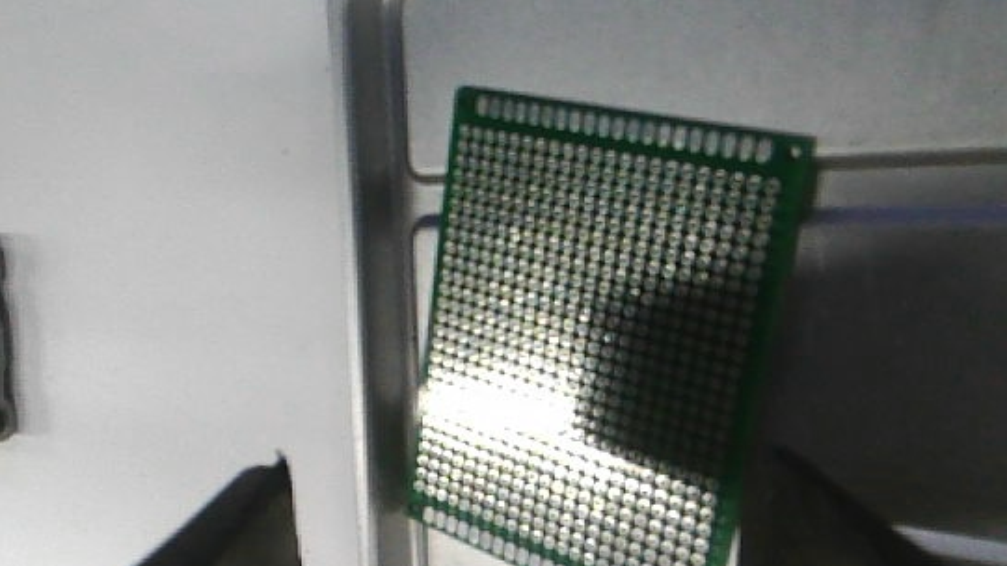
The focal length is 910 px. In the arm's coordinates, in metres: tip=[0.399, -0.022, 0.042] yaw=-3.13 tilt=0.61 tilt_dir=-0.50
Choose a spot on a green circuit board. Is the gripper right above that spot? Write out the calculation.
Green circuit board: pixel (618, 241)
Where the gripper would land: (632, 460)
Offset right in the image: about -0.002 m
Offset up in the image: about 0.035 m
Image right, in the arm's axes = (cos(yaw), sin(yaw)) = (cos(-3.13), sin(-3.13)) = (-1.000, -0.012)
Image up, in the arm's axes = (-sin(yaw), cos(yaw)) = (0.012, -1.000)
Move = offset right * image right + offset up * image up = -0.002 * (-1.000, -0.012) + 0.035 * (0.012, -1.000) = (0.002, -0.035) m
Goal = tip + move = (0.399, -0.022) + (0.002, -0.035) = (0.401, -0.057) m
Length of the move = sqrt(0.002^2 + (-0.035)^2) = 0.035 m
Lined up (within 0.02 m)? 0.035 >= 0.02, so no
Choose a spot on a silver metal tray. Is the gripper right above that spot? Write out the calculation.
Silver metal tray: pixel (896, 6)
Where the gripper would land: (632, 460)
Offset right in the image: about 0.038 m
Offset up in the image: about 0.066 m
Image right, in the arm's axes = (cos(yaw), sin(yaw)) = (cos(-3.13), sin(-3.13)) = (-1.000, -0.012)
Image up, in the arm's axes = (-sin(yaw), cos(yaw)) = (0.012, -1.000)
Move = offset right * image right + offset up * image up = 0.038 * (-1.000, -0.012) + 0.066 * (0.012, -1.000) = (-0.037, -0.066) m
Goal = tip + move = (0.399, -0.022) + (-0.037, -0.066) = (0.362, -0.088) m
Length of the move = sqrt((-0.037)^2 + (-0.066)^2) = 0.076 m
Lined up (within 0.02 m)? 0.076 >= 0.02, so no
